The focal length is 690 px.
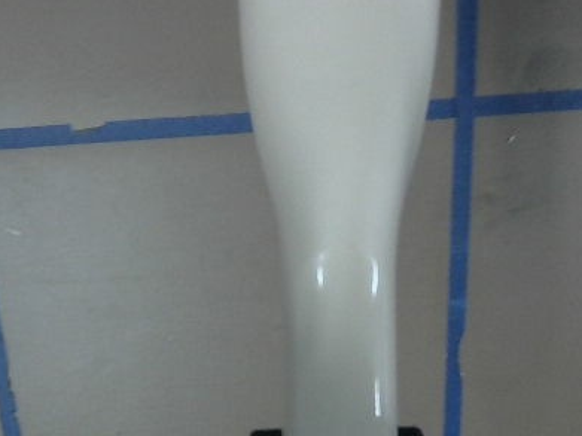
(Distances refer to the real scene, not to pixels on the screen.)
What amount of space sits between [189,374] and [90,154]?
129 mm

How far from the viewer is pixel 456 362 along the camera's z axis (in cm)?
37.8

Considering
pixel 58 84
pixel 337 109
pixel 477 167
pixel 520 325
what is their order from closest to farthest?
pixel 337 109 → pixel 58 84 → pixel 477 167 → pixel 520 325

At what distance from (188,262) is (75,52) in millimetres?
115

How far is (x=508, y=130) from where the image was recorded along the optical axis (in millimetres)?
339

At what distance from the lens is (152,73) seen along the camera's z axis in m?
0.321

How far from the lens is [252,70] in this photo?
136 mm

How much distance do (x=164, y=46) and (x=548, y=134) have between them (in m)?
0.191

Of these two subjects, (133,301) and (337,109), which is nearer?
(337,109)

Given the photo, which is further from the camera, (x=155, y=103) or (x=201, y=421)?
(x=201, y=421)

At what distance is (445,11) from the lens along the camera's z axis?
32.0cm

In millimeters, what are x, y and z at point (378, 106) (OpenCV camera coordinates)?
(17, -21, 131)

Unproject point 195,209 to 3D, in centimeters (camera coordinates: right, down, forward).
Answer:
(-4.7, -0.4, 34.3)

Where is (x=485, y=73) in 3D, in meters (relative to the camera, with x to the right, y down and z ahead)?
(0.094, -0.069, 0.330)

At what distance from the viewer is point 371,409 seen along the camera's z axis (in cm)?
13.5

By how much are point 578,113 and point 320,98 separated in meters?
0.250

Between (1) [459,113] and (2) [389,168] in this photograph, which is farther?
(1) [459,113]

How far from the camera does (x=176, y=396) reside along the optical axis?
375 mm

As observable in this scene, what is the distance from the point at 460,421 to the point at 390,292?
282 millimetres

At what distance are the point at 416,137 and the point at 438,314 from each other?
24.6cm

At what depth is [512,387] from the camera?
38.5 centimetres

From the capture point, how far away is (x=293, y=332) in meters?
0.138

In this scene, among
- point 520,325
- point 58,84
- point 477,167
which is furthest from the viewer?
point 520,325
